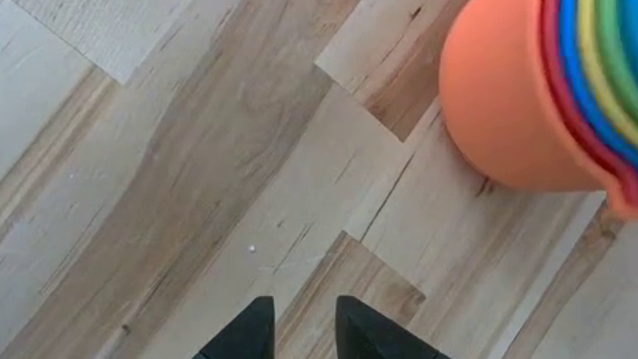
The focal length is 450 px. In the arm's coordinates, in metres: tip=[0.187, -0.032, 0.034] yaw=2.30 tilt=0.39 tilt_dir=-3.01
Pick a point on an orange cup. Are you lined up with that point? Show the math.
Orange cup: at (515, 140)
Where the gripper would land: (268, 292)
Offset right in the image: about 0.066 m
Offset up in the image: about 0.048 m
Image right, in the arm's axes = (cos(yaw), sin(yaw)) = (cos(2.30), sin(2.30)) = (-0.666, 0.746)
Image up, in the arm's axes = (-sin(yaw), cos(yaw)) = (-0.746, -0.666)
Move = offset right * image right + offset up * image up = 0.066 * (-0.666, 0.746) + 0.048 * (-0.746, -0.666) = (-0.080, 0.017) m
New position = tip + move = (0.187, -0.032) + (-0.080, 0.017) = (0.107, -0.015) m
Length of the move = sqrt((-0.080)^2 + 0.017^2) = 0.082 m
Lined up (within 0.02 m)? 0.082 >= 0.02, so no
